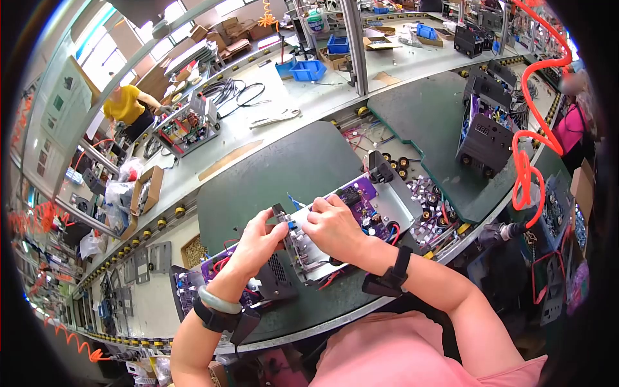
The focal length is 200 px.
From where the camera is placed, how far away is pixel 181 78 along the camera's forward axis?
4.812 ft

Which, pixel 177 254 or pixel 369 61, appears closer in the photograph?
pixel 177 254

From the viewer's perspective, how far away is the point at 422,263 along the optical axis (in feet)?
0.817

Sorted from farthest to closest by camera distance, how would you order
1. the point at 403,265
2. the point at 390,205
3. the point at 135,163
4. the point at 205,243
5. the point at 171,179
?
the point at 135,163 > the point at 171,179 > the point at 205,243 > the point at 390,205 > the point at 403,265

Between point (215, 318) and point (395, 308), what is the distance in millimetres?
412

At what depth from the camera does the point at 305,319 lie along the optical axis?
417 millimetres

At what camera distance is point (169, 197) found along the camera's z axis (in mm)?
760

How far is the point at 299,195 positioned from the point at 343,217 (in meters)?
0.295

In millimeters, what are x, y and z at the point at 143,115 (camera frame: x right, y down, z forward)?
(-1707, -766, 1432)

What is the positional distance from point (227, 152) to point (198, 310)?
0.678m

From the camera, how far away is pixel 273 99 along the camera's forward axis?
85.2cm

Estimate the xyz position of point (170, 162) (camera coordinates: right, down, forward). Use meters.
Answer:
(-0.738, -0.140, 0.874)

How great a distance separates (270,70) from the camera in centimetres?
118.6

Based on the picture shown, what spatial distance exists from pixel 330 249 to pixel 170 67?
2.712m

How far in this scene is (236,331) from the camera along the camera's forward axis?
0.233 meters

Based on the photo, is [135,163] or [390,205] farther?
[135,163]

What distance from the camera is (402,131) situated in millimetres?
582

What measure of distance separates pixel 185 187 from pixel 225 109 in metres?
0.464

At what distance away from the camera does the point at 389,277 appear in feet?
0.844

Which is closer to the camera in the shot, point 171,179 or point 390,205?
point 390,205

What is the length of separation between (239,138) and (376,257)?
0.723 m

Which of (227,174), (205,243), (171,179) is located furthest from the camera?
(171,179)

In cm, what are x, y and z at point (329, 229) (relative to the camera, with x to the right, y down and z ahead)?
(3.4, 6.1, 29.4)
